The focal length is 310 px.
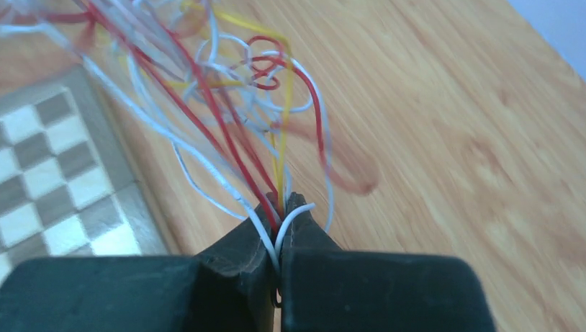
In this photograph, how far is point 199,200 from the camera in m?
0.293

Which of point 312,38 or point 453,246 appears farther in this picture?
point 312,38

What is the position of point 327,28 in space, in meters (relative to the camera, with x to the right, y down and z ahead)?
(0.038, -0.154, 0.344)

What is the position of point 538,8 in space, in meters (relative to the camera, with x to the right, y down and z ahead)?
(0.268, -0.173, 0.335)

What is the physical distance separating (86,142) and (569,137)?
47.4 cm

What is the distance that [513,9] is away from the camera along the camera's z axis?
1.162 ft

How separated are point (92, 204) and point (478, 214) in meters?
0.351

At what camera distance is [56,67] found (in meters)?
0.327

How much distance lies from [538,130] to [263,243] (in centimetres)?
35.3

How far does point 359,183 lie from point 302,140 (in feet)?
0.228

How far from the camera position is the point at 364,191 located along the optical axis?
0.974 ft

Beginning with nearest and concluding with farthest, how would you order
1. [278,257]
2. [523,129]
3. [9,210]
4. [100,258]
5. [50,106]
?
[100,258]
[278,257]
[9,210]
[50,106]
[523,129]

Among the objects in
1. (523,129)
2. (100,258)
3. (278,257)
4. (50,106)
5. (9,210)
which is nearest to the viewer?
(100,258)

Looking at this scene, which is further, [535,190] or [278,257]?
[535,190]

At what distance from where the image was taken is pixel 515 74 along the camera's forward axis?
0.332 metres

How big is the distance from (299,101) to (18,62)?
304 mm

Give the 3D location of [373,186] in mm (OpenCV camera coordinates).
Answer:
(78, 20, 298)

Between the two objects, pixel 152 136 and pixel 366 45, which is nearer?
pixel 152 136

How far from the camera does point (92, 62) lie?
0.319m

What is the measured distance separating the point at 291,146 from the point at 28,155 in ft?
0.788

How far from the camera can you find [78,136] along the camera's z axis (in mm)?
281

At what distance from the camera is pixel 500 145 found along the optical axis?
1.020 ft

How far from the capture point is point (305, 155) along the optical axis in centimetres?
30.5
